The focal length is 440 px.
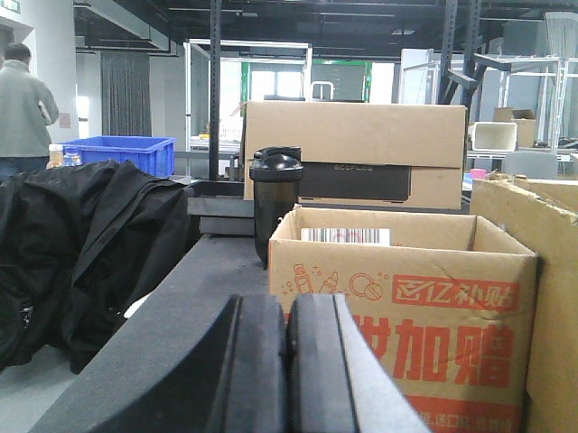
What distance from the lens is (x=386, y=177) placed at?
0.960 meters

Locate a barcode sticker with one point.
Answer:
(345, 236)

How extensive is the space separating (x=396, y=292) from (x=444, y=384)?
2.94 inches

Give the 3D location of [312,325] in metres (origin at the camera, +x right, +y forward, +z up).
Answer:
(0.007, 0.088, -0.025)

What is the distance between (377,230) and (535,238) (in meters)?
0.160

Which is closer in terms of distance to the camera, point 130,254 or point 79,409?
point 79,409

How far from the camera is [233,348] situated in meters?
0.081

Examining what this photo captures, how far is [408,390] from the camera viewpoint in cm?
32.8

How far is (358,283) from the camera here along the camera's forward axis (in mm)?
312

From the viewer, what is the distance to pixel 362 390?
0.071 meters

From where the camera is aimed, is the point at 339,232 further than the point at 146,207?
No

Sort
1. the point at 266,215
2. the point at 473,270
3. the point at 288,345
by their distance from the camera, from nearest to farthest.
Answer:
the point at 288,345 < the point at 473,270 < the point at 266,215

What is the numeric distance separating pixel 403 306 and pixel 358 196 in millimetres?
659

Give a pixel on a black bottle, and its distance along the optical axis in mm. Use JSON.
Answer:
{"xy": [275, 193], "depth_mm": 676}

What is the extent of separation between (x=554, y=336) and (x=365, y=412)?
270 mm

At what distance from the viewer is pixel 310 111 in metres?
0.937

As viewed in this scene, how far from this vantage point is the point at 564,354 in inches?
10.34

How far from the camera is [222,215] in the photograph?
0.882 metres

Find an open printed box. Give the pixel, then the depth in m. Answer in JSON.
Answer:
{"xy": [406, 316], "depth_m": 0.310}

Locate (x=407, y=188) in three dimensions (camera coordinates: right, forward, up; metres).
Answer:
(0.278, 0.961, 0.022)
